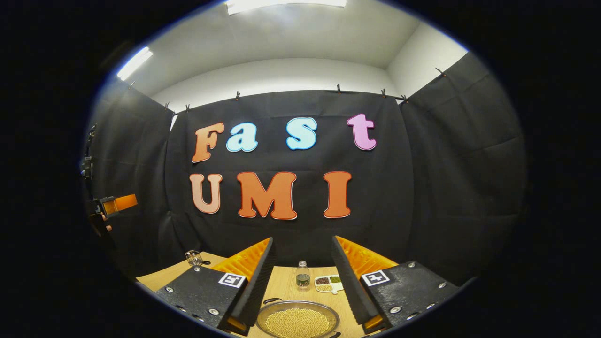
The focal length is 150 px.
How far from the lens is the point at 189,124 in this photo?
0.816 metres

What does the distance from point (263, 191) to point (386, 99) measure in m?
1.100

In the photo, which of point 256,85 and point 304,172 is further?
point 256,85

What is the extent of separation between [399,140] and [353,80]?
0.821m

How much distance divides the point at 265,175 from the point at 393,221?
2.569ft

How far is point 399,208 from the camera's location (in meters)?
0.705

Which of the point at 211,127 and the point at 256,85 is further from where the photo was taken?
the point at 256,85

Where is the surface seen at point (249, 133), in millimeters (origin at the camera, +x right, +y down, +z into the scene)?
(-305, -264, 808)

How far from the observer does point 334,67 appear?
1089 millimetres

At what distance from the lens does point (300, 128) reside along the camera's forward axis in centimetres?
80.4

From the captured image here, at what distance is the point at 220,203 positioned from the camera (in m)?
0.754

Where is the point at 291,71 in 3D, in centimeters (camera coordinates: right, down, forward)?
(-8.7, -108.5, 108.1)

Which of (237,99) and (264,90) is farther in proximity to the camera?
(264,90)

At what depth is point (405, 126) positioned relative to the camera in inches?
31.05

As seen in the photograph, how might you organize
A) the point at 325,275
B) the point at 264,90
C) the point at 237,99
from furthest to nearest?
1. the point at 264,90
2. the point at 237,99
3. the point at 325,275

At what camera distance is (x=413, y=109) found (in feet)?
2.341

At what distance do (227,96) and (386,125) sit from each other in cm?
129.7

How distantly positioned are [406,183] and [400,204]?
0.143 m

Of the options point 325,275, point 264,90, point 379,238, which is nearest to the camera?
point 325,275

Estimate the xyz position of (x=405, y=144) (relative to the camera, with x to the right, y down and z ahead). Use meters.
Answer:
(0.668, -0.208, 0.760)

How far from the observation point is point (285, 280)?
1.715 ft

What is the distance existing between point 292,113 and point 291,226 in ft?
2.400

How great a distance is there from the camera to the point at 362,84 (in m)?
1.084
